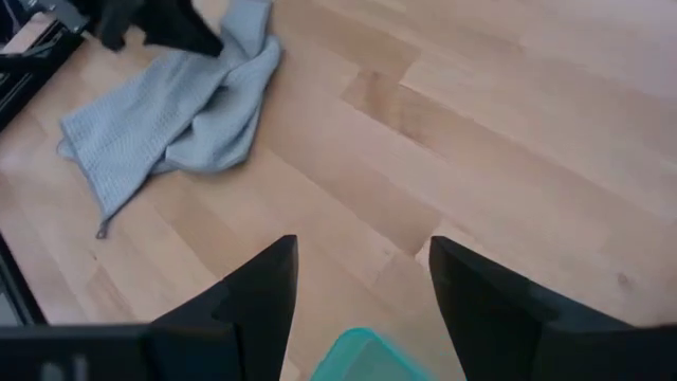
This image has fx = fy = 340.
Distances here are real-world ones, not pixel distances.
The distance of the point at x=208, y=36 from the point at x=441, y=60 is about 11 inches.
The distance from the camera to the point at x=514, y=321 comes out to 3 inches.
The distance from the camera to the point at x=208, y=36 minus the distance to the point at x=365, y=216 comes out to 3 inches.
Relative to the camera, the point at x=441, y=60 sits at a depth of 14 inches.
In terms of distance to the camera, between the point at x=89, y=119 and the point at x=488, y=82 the larger belongs to the point at x=89, y=119.
The point at x=103, y=251 lies at roughly 17 inches from the camera.
